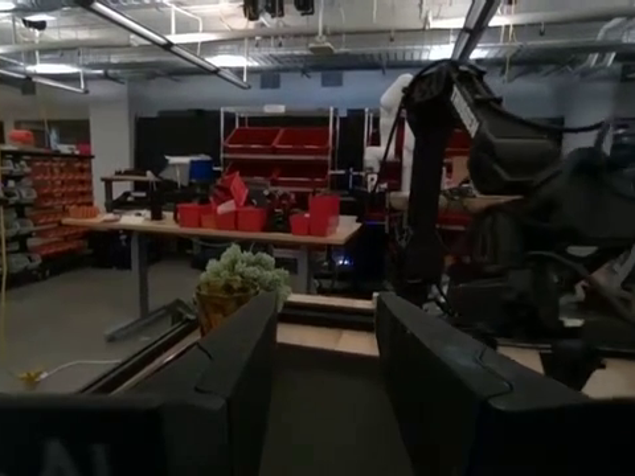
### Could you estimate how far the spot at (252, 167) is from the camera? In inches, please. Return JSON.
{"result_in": 140.6}

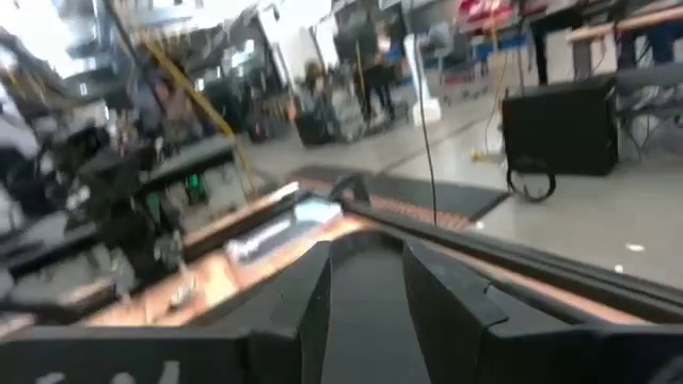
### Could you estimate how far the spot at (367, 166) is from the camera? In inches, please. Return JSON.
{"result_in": 135.0}

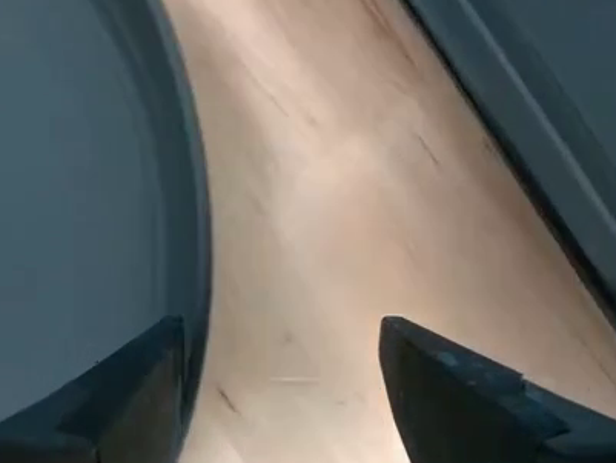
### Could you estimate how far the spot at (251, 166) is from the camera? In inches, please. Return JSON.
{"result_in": 4.9}

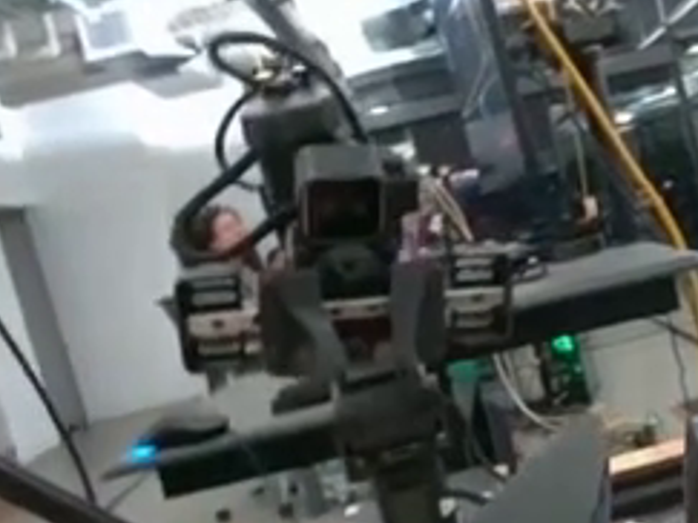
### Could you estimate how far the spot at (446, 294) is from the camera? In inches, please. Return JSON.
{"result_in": 21.8}

